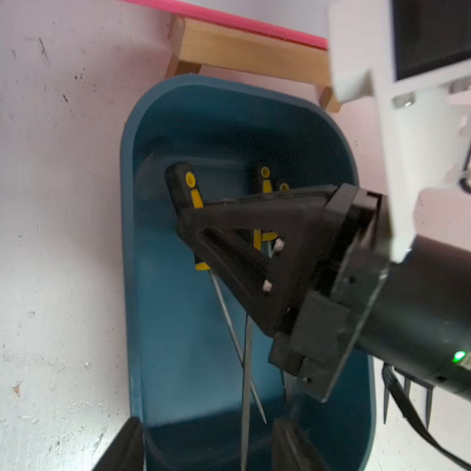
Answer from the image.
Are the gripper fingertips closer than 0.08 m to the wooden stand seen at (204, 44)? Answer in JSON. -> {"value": false}
